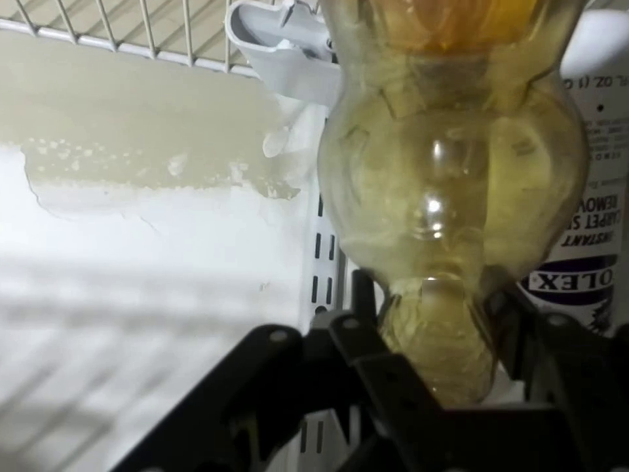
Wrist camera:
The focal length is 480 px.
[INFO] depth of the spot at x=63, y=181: 34.5 cm
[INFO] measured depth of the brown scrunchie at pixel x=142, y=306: no brown scrunchie in this image
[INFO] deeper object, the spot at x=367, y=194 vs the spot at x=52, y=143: the spot at x=52, y=143
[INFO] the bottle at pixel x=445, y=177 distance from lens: 13.0 cm
